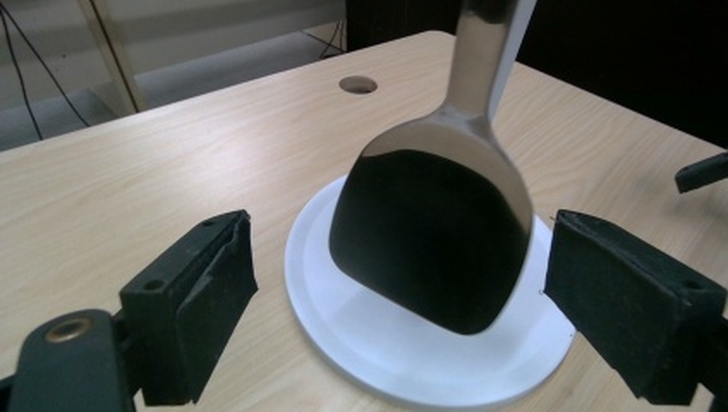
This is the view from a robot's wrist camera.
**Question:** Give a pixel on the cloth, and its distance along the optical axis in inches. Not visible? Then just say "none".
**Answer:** none

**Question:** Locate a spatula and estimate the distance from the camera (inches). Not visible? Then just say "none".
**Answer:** (x=430, y=236), 6.3 inches

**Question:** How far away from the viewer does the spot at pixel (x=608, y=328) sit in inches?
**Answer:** 3.1 inches.

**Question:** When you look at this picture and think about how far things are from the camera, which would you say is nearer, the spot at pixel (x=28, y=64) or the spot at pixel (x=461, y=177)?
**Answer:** The spot at pixel (x=461, y=177).

